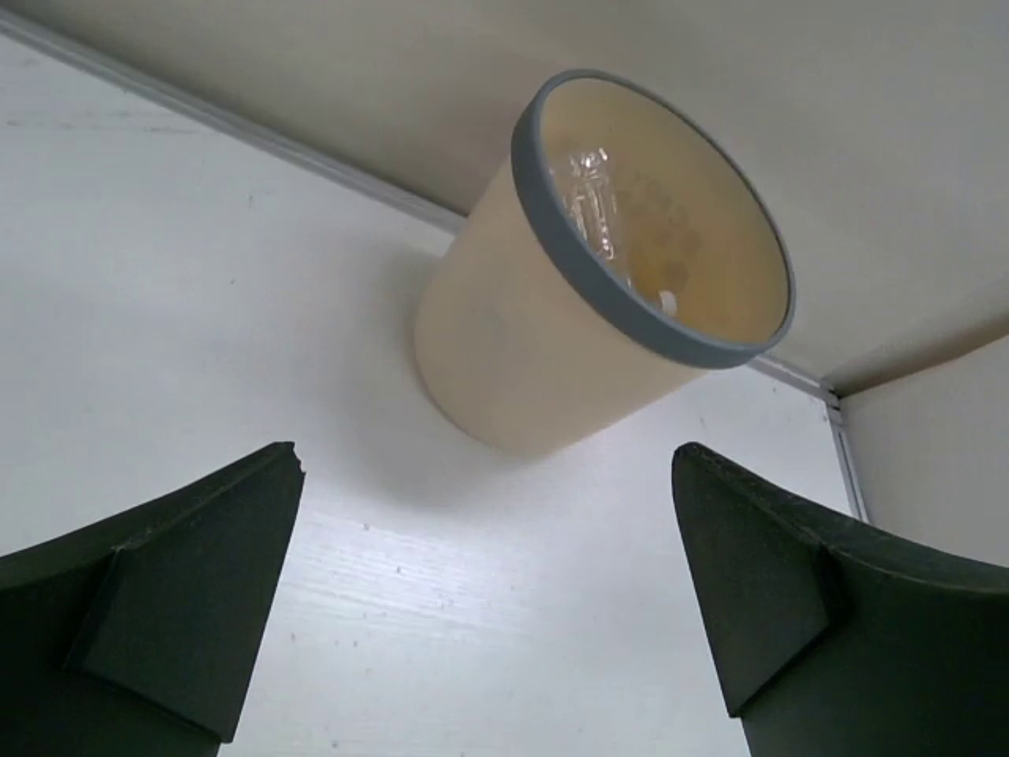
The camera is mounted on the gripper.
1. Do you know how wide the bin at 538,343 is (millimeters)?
That'd be about 217 millimeters.
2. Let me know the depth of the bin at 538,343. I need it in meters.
Roughly 0.417 meters.
